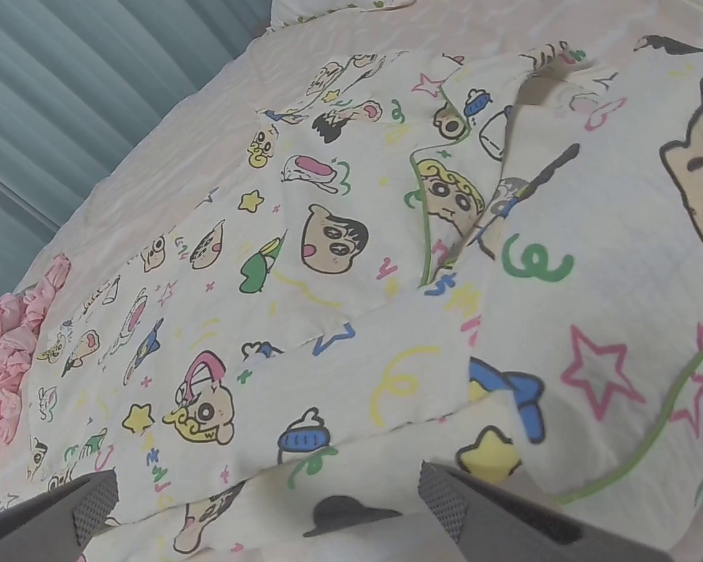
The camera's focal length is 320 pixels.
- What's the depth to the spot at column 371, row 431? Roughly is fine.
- Seen from the camera, the spot at column 371, row 431 lies at a depth of 11 cm.
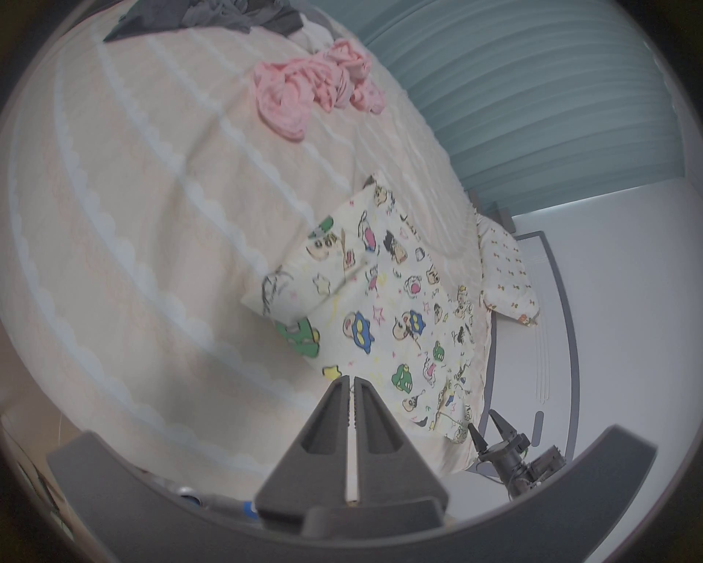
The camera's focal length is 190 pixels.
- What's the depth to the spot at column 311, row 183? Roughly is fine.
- Seen from the camera, the spot at column 311, row 183 lies at a depth of 21 cm.
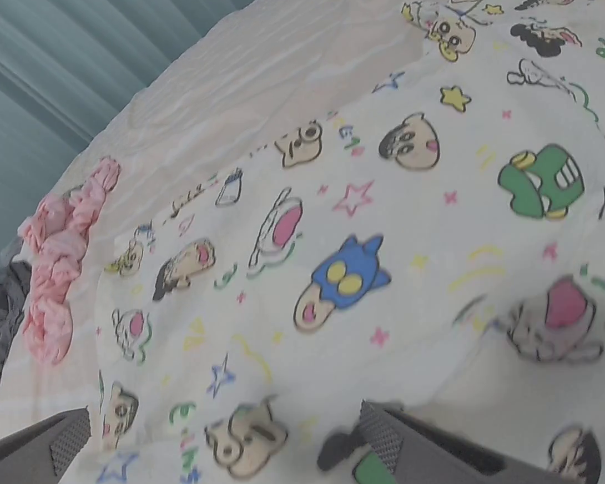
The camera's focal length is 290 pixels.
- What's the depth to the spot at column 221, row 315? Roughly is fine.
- Seen from the camera, the spot at column 221, row 315 lies at a depth of 18 cm.
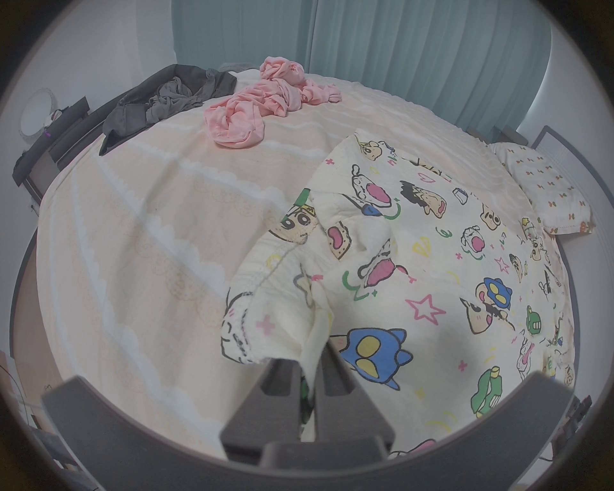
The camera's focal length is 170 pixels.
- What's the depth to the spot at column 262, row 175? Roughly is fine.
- Seen from the camera, the spot at column 262, row 175 lies at a depth of 15 cm.
